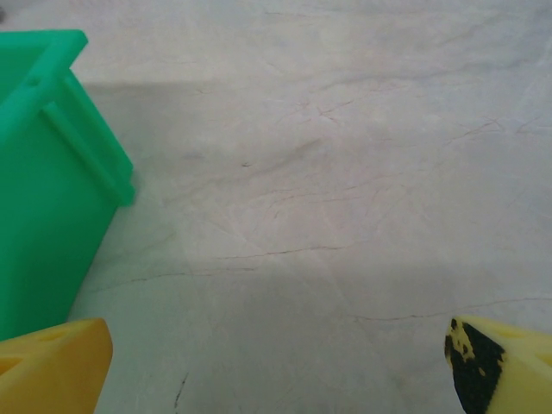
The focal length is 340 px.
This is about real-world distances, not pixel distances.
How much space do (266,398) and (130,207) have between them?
0.119 meters

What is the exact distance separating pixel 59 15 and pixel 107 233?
276 millimetres

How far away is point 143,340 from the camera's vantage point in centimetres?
14.4

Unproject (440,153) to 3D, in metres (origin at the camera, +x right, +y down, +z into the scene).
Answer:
(0.092, -0.030, 0.185)

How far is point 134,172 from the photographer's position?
0.651 ft

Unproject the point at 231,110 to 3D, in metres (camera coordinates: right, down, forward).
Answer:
(-0.026, -0.063, 0.220)

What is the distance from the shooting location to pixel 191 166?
196 millimetres

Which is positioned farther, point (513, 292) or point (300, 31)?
point (300, 31)

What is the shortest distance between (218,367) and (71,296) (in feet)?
0.246

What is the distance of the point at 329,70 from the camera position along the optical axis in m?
0.234

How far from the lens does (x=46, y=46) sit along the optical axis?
13.6cm

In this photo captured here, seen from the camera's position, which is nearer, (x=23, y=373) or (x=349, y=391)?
(x=23, y=373)

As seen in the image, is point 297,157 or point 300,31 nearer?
point 297,157

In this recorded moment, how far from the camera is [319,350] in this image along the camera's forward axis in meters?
0.135

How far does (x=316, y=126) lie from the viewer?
8.07 inches

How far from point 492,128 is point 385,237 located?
0.098m

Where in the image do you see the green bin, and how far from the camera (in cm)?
(44, 207), 12.9 cm

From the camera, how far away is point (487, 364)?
76mm
